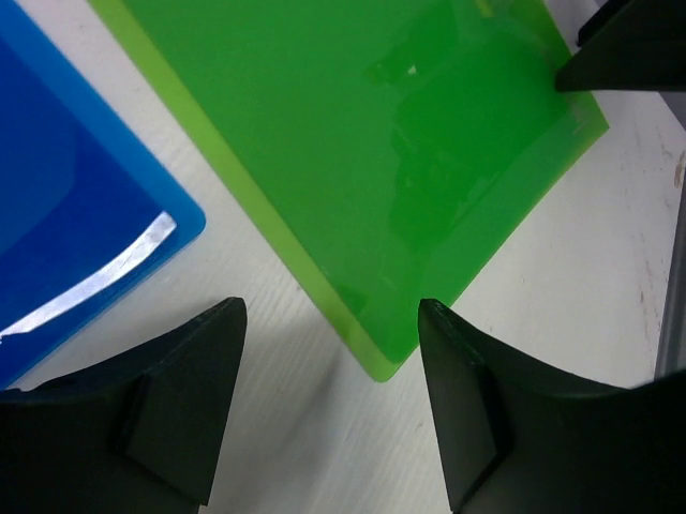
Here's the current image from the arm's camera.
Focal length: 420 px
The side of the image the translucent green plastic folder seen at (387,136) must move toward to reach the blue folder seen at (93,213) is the left.
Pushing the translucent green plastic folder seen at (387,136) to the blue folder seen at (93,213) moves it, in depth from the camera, closer
